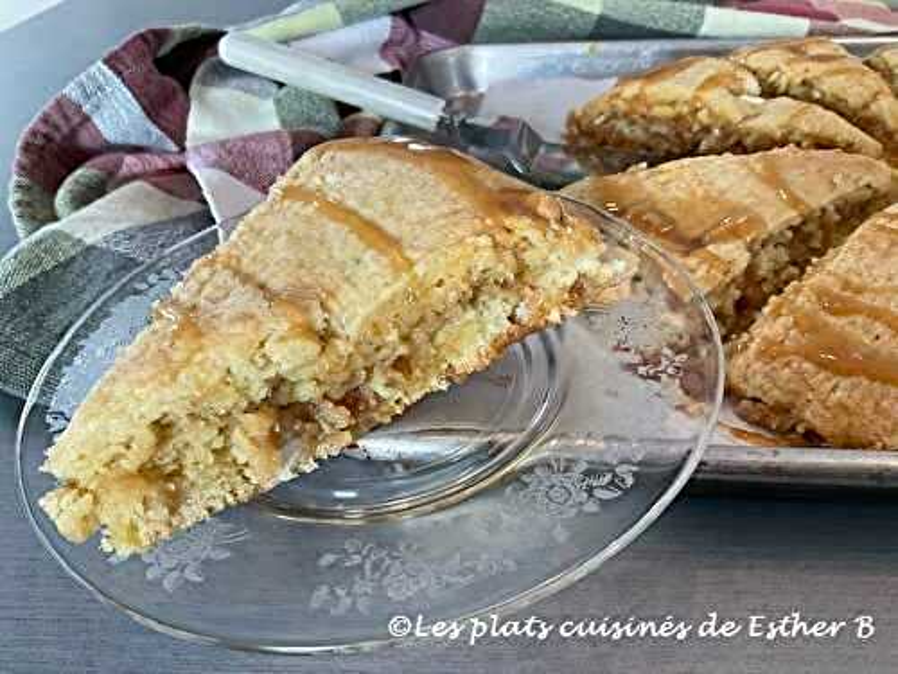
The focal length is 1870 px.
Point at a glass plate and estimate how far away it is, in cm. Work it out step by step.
Position in the image: (421, 477)
Endpoints: (54, 552), (717, 412)
Size in the image = sqrt((717 - 54)^2 + (552 - 412)^2) = 678 px
Real size ≈ 14.8 cm
Distance from the camera = focal length * real size / size in the image = 1870 * 14.8 / 678 = 40.8 cm
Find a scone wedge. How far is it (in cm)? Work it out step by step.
Position in the image: (316, 335)
Endpoints: (42, 502), (548, 195)
Size in the image = sqrt((548 - 42)^2 + (502 - 195)^2) = 592 px
Real size ≈ 13.6 cm
Distance from the camera = focal length * real size / size in the image = 1870 * 13.6 / 592 = 43.0 cm
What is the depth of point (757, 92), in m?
0.53
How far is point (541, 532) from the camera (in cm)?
39.2
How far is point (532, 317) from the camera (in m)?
0.45
